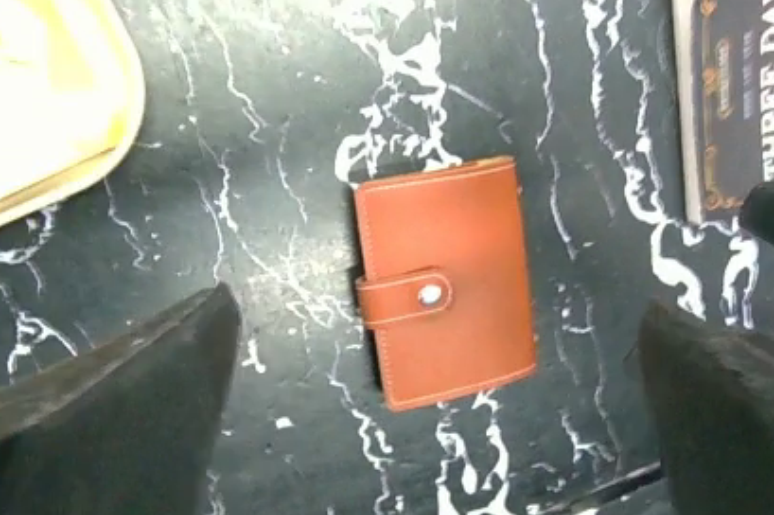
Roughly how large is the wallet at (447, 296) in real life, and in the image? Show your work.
Real size ~ 10.5 cm
Edge pixels: (425, 172), (466, 394)
Apparent size = sqrt((466 - 425)**2 + (394 - 172)**2) = 226 px
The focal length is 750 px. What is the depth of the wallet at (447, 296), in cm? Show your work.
Depth = focal length * real size / apparent size = 750 * 10.5 / 226 = 34.8 cm
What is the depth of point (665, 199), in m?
0.384
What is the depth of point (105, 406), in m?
0.095
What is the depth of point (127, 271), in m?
0.305
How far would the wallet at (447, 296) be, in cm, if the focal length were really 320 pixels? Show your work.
Depth = focal length * real size / apparent size = 320 * 10.5 / 226 = 14.9 cm
